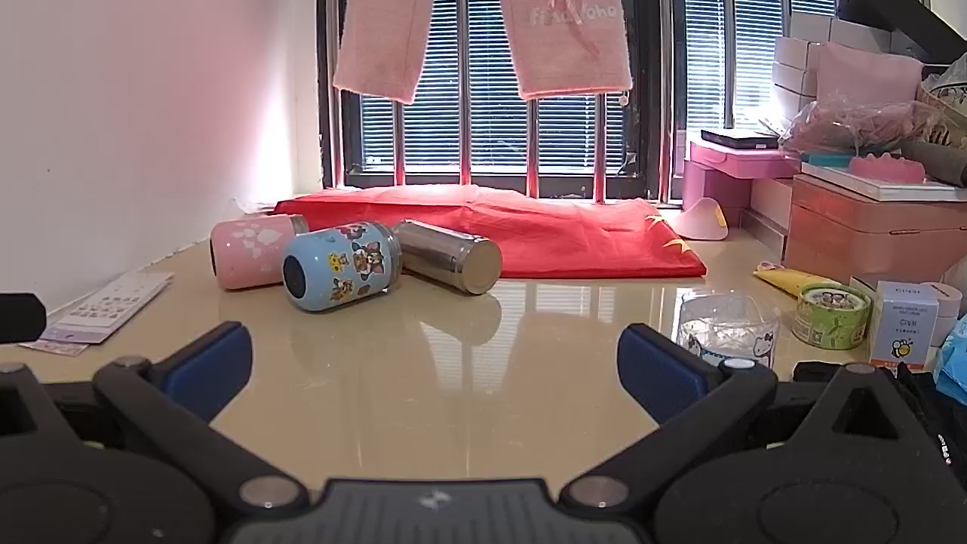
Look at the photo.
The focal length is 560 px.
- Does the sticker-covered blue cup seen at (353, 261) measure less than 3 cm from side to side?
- no
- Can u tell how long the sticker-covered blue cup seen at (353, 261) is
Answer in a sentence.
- The estimate for the length of the sticker-covered blue cup seen at (353, 261) is 13.2 cm.
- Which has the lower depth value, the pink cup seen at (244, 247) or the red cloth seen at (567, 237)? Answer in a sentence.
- Between the pink cup seen at (244, 247) and the red cloth seen at (567, 237), the one more in the foreground is the pink cup.
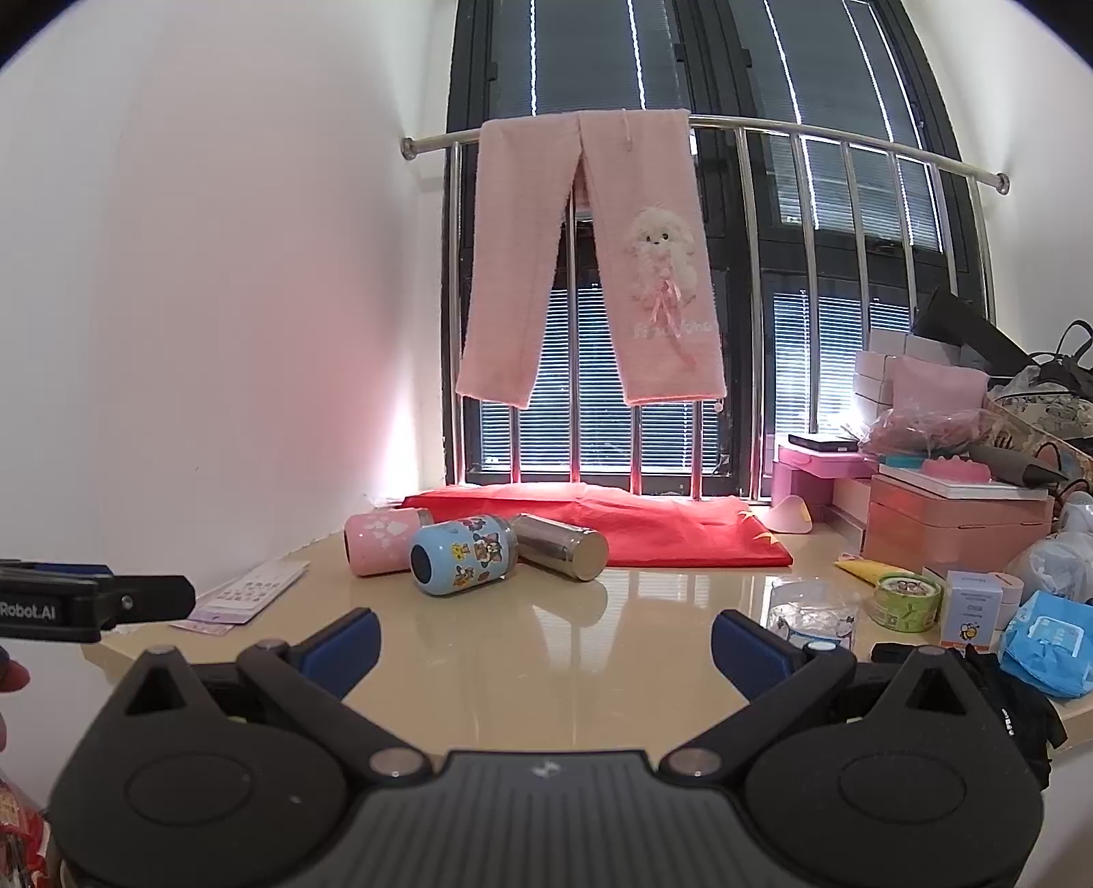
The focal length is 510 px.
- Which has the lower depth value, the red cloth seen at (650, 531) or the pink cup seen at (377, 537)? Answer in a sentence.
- Between the red cloth seen at (650, 531) and the pink cup seen at (377, 537), the one more in the foreground is the pink cup.
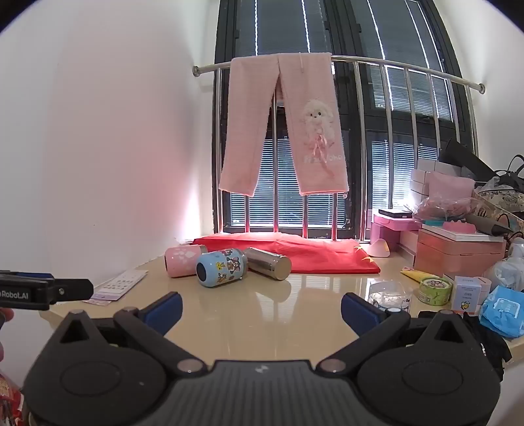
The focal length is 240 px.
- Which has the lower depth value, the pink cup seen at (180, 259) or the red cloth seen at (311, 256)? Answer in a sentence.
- Between the pink cup seen at (180, 259) and the red cloth seen at (311, 256), the one more in the foreground is the pink cup.
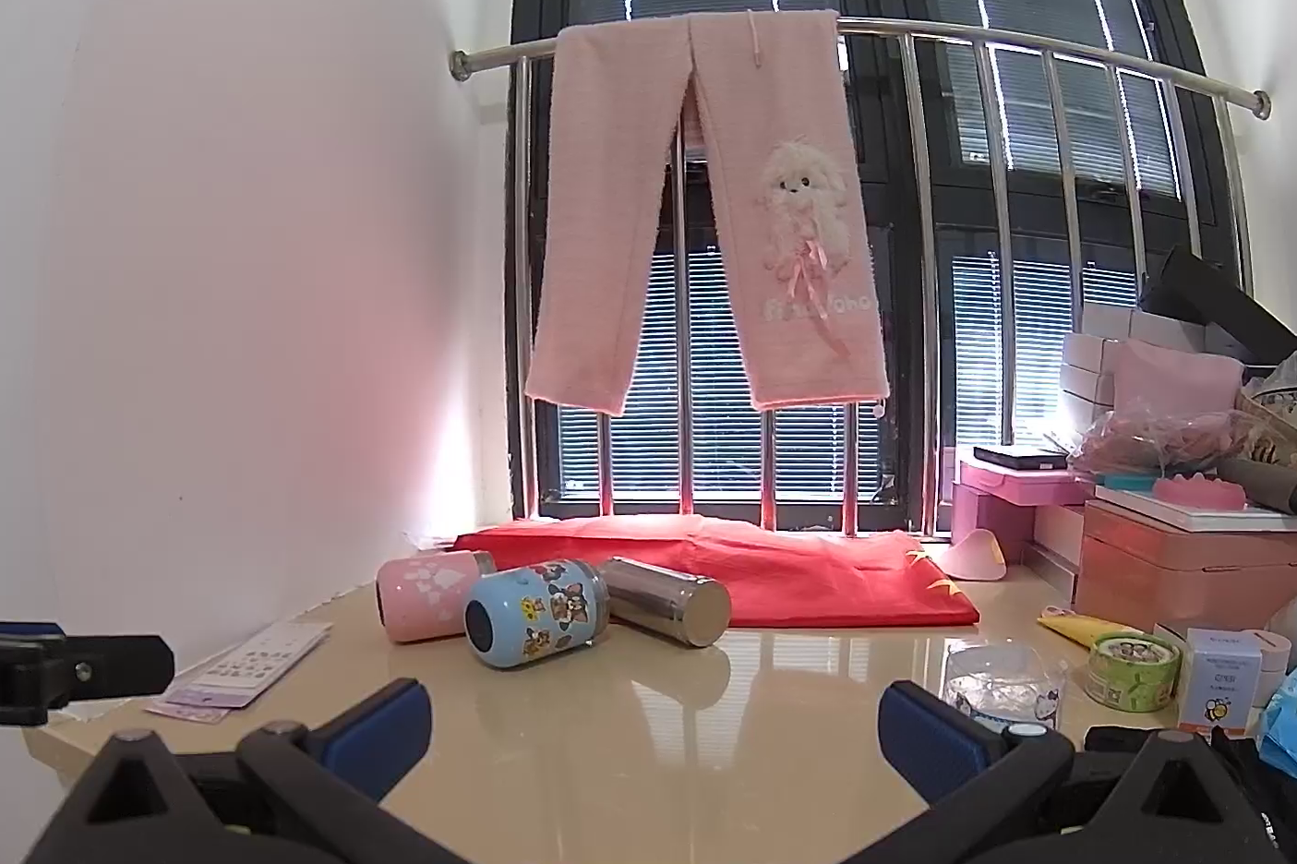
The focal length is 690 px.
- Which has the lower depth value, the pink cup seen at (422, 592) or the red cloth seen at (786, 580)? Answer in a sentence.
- Between the pink cup seen at (422, 592) and the red cloth seen at (786, 580), the one more in the foreground is the pink cup.
